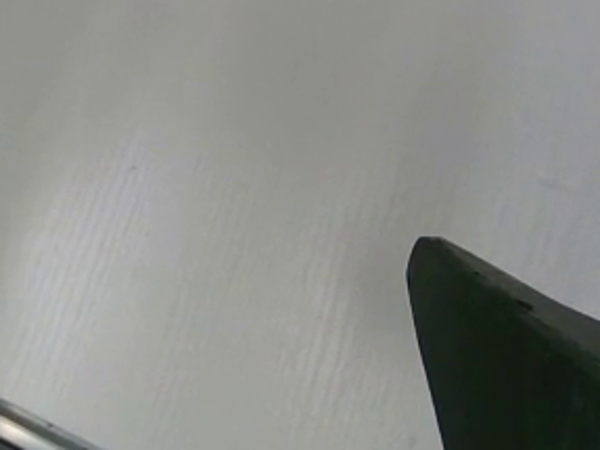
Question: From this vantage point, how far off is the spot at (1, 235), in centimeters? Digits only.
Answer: 39.0

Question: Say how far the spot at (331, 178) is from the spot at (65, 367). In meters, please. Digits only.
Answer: 0.152

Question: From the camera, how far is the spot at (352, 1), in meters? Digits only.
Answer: 0.351

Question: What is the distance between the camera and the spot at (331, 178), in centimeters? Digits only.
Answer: 35.3

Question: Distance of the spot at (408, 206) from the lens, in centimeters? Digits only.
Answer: 34.5

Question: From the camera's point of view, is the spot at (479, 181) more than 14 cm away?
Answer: yes

